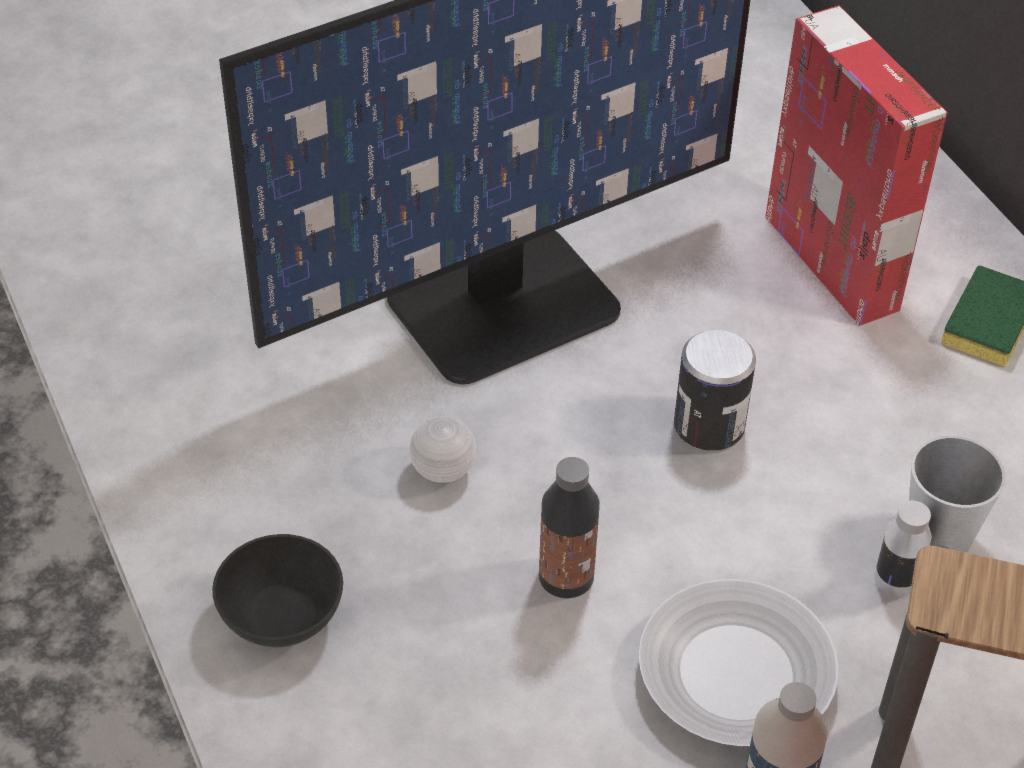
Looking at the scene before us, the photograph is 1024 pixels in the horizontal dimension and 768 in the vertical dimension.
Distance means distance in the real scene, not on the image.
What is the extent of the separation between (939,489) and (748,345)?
23.5cm

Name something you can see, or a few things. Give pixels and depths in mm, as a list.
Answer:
- plate [733,656]: 1740 mm
- can [714,390]: 1842 mm

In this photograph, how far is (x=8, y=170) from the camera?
2.19 metres

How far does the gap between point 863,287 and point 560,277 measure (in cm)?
33.1

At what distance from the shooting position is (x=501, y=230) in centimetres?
196.0

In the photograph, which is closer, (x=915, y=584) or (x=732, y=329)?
(x=915, y=584)

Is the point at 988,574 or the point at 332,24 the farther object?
the point at 332,24

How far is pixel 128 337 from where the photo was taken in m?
2.01

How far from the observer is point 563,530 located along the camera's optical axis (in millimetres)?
1711

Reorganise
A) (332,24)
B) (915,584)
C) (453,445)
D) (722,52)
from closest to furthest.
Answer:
(915,584)
(332,24)
(453,445)
(722,52)

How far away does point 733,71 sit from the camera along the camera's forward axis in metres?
1.99

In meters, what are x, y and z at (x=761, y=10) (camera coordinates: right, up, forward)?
(0.324, 0.485, 2.424)

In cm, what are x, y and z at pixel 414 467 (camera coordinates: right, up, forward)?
(-9.9, -8.5, 189.4)

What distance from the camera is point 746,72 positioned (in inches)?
91.97

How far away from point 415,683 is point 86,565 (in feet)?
3.51

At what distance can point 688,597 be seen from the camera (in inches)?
69.46

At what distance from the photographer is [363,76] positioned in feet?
5.62

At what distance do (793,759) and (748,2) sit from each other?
2.632 feet
